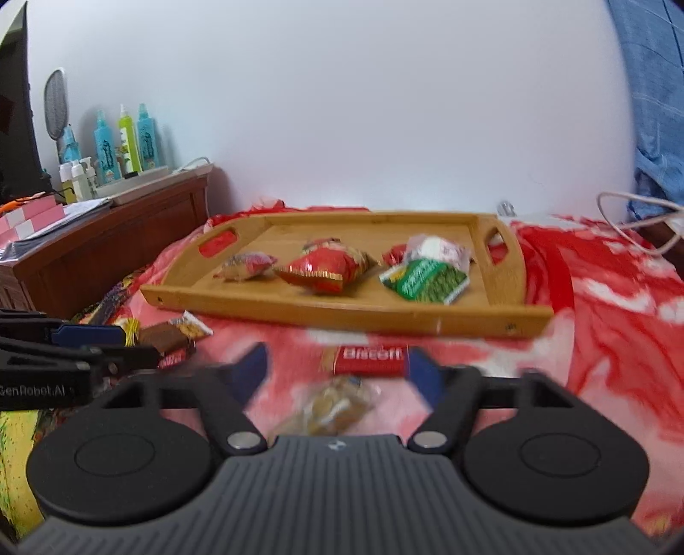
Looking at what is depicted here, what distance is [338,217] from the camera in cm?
45.5

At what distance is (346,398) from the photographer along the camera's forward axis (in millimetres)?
164

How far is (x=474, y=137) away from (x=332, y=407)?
21.73 inches

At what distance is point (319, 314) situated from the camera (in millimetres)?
234

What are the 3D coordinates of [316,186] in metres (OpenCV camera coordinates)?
(-0.049, -0.185, 0.660)

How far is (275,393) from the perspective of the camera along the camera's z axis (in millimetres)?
190

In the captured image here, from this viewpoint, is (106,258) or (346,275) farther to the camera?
(106,258)

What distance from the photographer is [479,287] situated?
0.260 metres

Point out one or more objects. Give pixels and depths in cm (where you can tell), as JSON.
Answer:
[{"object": "clear-wrapped biscuit", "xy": [329, 405]}, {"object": "red Biscoff packet", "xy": [369, 356], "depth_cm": 19.5}]

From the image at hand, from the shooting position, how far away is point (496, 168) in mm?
535

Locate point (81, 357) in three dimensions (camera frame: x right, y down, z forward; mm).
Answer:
(-125, 41, 113)

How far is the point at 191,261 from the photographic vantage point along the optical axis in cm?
33.8

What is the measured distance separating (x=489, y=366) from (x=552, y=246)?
21.4 centimetres

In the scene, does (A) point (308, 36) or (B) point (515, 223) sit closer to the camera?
(B) point (515, 223)

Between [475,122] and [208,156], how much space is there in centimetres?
60.3

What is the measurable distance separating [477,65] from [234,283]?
0.551 m

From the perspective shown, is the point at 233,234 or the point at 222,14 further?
the point at 222,14

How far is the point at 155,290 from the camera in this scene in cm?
28.2
